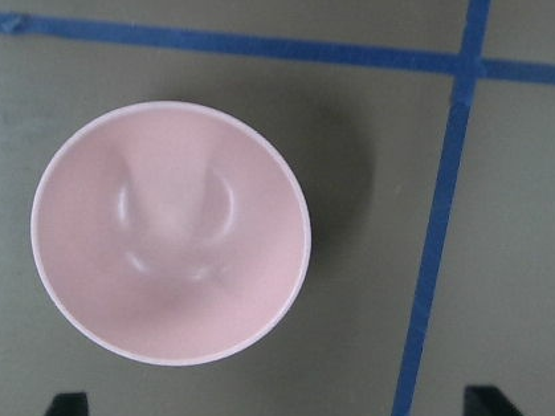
1. Farther one, pixel column 268, row 351 or pixel column 368, row 3?
pixel column 268, row 351
2. How far is the bowl @ column 172, row 233 from me, looking through this camera in inches? Round it. Just the number.
12
3. Is it more than 7in from the camera to pixel column 5, row 206?
yes
4. In this picture, how far from the camera is pixel column 419, row 252 in inches? Round it. Just the number.
13
5. Could you estimate how far pixel column 452, row 211 is from the camera in inches? Round it. Just the number.
12
6. camera to pixel column 387, row 130 distance pls
In inches, please. Round it. Just the number.
12
7. How far does the camera sit from pixel column 262, row 212 in inches? Round it. Just the number.
12
